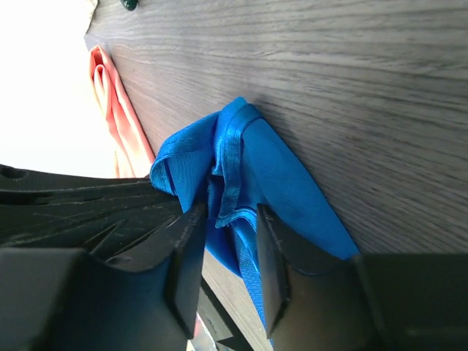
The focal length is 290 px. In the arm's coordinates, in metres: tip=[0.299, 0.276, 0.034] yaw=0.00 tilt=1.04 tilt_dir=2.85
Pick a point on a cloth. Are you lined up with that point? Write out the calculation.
Cloth: at (228, 161)
Where the gripper would land if lowered vertically: (229, 209)
Gap right in the image ≈ 0.005 m
Gap up in the image ≈ 0.034 m
Image right, in the arm's axes = (cos(yaw), sin(yaw)) = (cos(0.00), sin(0.00)) = (1.000, 0.000)
Image up, in the arm's axes = (-sin(yaw), cos(yaw)) = (0.000, 1.000)
Move = gap right × image right + gap up × image up = 0.005 × (1.000, 0.000) + 0.034 × (0.000, 1.000) = (0.005, 0.034) m
Goal = tip + move = (0.299, 0.276) + (0.005, 0.034) = (0.304, 0.310) m
Distance to move = √(0.005² + 0.034²) = 0.034 m
Lined up (within 0.02 m)? 0.034 ≥ 0.02, so no
